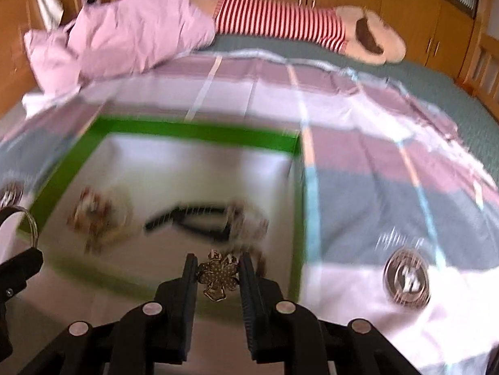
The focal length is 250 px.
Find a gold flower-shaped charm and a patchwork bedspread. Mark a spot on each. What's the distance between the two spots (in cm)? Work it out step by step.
Gold flower-shaped charm: pixel (218, 273), depth ≈ 11.9 cm
Patchwork bedspread: pixel (391, 177), depth ≈ 33.5 cm
Offset in the image plane ≈ 28.6 cm
Depth offset = 33.5 − 11.9 = 21.6 cm
Distance = √(offset in the image plane² + depth offset²) = √(28.6² + 21.6²) = 35.8 cm
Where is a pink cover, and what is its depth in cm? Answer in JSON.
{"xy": [130, 34], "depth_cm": 52.3}
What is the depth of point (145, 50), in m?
0.551
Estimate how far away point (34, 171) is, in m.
0.349
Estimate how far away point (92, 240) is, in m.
0.256
